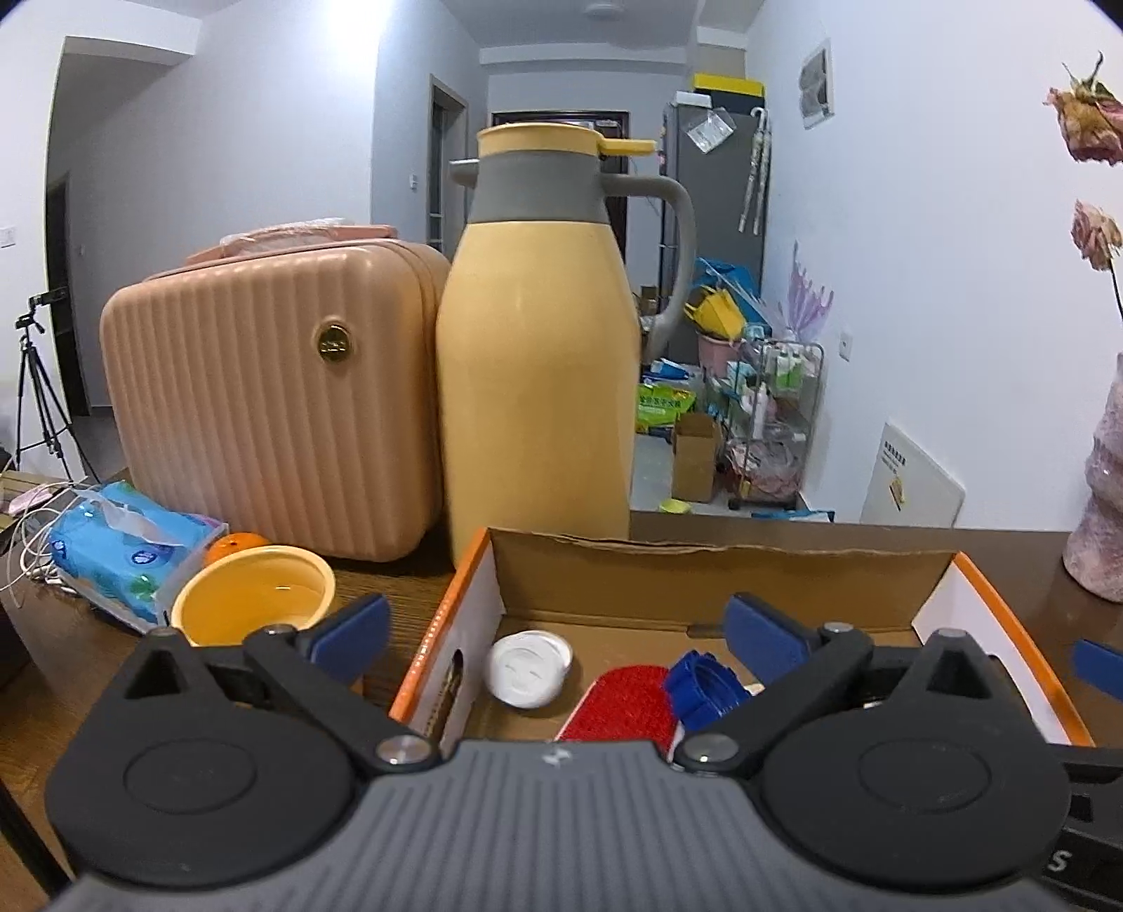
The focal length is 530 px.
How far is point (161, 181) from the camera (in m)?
2.145
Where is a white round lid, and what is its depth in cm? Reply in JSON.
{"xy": [527, 666], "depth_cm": 28.3}
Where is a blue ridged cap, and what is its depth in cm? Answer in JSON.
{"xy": [705, 685], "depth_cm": 21.4}
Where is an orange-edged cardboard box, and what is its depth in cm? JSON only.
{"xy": [730, 569], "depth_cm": 30.8}
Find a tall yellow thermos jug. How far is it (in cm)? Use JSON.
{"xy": [536, 392], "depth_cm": 31.2}
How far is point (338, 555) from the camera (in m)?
0.374
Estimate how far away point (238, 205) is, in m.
2.210
